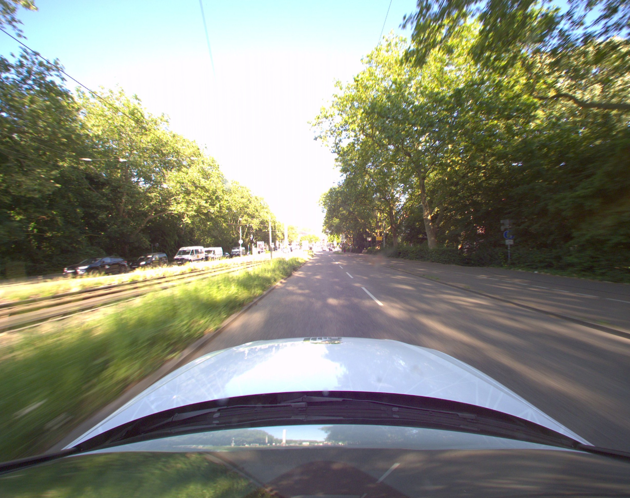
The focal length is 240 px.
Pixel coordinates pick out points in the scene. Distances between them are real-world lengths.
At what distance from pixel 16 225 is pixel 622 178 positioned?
1276 inches

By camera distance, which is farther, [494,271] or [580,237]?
[494,271]

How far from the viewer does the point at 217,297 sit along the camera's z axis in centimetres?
558

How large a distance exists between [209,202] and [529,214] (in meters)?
32.4

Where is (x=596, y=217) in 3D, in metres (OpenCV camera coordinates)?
(10.50, -1.12, 8.95)

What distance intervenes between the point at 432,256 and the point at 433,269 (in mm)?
6692

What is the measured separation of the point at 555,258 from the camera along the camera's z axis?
38.3 ft

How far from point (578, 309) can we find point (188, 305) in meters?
8.62

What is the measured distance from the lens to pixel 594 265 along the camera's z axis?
9.47 metres

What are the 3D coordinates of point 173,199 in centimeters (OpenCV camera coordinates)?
(-2018, -652, 3261)

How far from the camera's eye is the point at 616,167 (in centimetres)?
819

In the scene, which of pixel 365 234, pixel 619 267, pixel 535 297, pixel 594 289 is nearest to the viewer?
pixel 535 297

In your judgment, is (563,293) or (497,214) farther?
(497,214)

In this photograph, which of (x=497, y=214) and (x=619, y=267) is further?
(x=497, y=214)

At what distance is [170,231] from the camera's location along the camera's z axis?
1461 inches

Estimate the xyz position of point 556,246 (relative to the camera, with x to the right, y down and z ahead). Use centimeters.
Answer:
(1265, -4, 1260)

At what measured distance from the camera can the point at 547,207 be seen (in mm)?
10349

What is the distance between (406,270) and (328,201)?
1971 cm

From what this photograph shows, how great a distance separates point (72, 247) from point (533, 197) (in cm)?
3655

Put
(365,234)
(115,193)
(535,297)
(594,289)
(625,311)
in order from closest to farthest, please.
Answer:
(625,311)
(535,297)
(594,289)
(115,193)
(365,234)

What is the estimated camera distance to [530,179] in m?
12.5

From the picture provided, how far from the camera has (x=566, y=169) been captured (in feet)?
37.2

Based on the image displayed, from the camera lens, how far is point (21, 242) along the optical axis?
67.7ft
